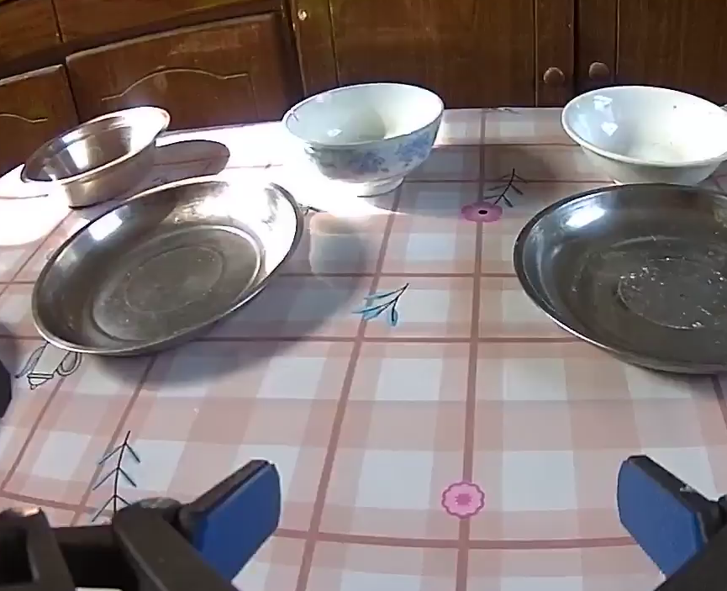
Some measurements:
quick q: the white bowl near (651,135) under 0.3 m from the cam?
No
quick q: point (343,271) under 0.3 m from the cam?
No
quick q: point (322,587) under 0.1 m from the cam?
No
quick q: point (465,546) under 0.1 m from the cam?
No
